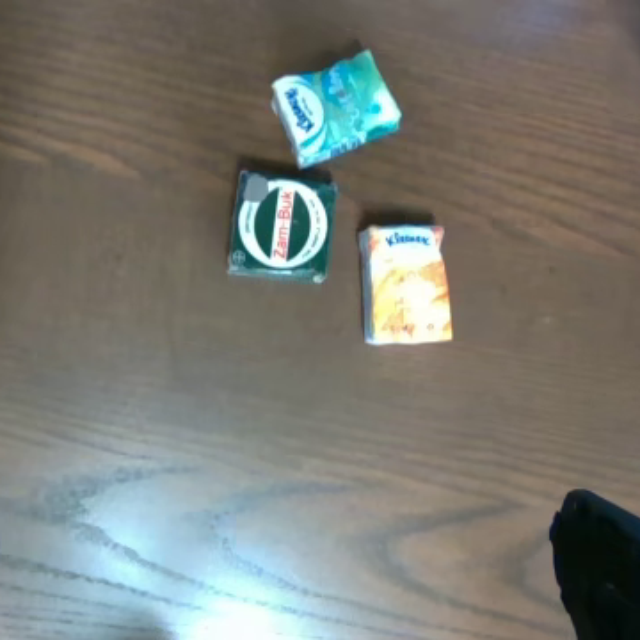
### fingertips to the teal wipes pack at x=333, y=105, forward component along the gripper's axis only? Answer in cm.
30.8 cm

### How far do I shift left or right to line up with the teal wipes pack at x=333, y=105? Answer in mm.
right by 39 mm

